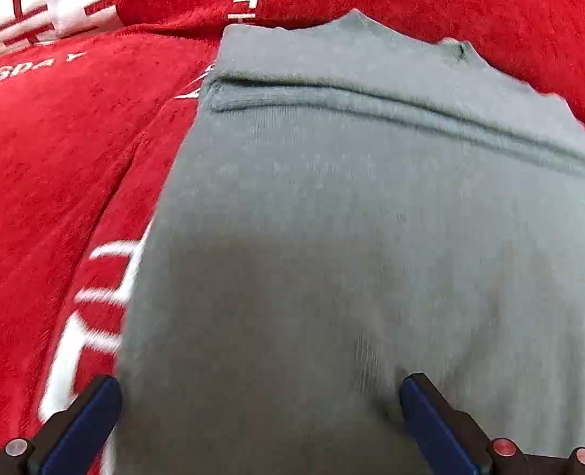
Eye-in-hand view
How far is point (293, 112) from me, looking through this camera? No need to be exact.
About 0.19 meters.
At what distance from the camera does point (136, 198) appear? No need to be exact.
About 0.17 meters.
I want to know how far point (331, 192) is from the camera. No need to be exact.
About 0.16 meters.
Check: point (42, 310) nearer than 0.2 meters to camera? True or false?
True.
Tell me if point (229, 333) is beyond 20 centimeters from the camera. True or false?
False.
